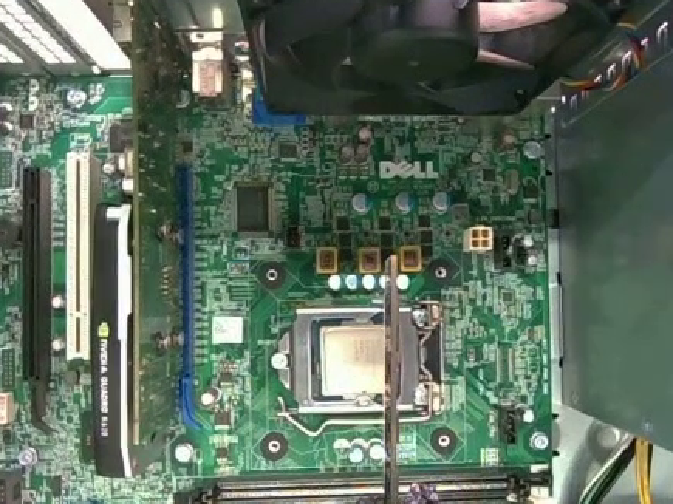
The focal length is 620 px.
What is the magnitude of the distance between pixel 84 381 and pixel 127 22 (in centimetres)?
15.0

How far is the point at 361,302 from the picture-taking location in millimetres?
271

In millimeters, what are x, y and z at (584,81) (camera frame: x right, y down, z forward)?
(101, -69, 249)

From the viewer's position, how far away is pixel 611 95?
0.770 feet

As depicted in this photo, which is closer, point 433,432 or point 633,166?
point 633,166

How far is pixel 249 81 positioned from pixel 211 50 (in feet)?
0.08

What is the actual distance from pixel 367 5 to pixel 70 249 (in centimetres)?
16.3

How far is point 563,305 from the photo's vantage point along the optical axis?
0.922ft

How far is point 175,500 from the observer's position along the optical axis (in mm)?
245

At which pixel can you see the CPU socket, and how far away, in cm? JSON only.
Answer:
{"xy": [353, 359], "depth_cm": 26.6}

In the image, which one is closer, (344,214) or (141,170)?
(141,170)

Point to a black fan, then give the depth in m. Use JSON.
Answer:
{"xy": [441, 13], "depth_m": 0.164}

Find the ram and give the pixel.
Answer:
[387, 370]

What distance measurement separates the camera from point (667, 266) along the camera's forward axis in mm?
197

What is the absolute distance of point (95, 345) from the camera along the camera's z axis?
0.20 metres

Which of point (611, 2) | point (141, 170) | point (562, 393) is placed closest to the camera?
point (611, 2)

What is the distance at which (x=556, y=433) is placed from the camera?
281mm

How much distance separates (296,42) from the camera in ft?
0.61

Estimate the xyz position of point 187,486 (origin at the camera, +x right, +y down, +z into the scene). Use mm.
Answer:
(-65, 102, 263)

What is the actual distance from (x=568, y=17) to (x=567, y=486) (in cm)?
21.2
